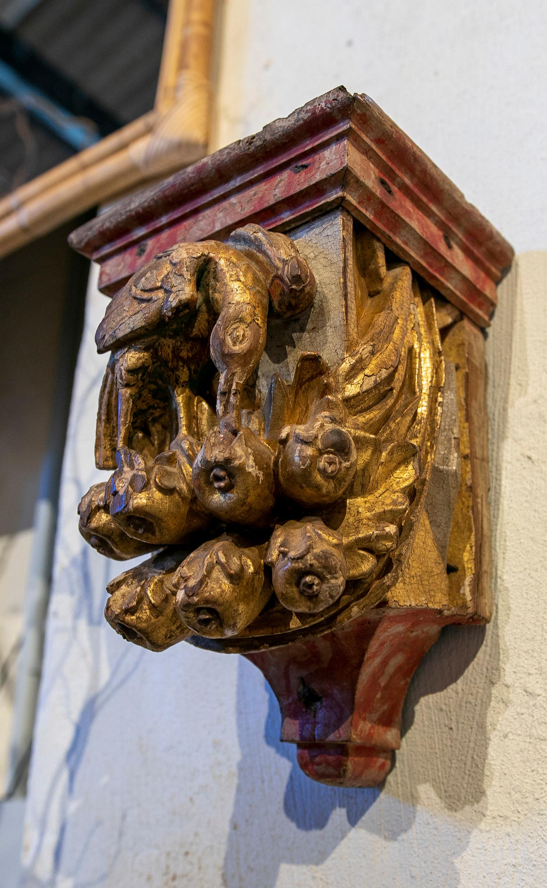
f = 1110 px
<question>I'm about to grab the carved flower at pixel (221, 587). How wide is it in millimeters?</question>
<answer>48</answer>
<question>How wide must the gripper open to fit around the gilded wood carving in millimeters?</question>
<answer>170</answer>
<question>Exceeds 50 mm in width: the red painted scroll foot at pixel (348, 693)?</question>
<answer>yes</answer>
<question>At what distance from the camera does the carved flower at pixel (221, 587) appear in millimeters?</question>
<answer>512</answer>
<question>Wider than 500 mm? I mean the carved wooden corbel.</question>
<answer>no</answer>
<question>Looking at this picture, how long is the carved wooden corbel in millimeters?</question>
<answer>353</answer>
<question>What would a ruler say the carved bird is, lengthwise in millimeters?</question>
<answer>150</answer>
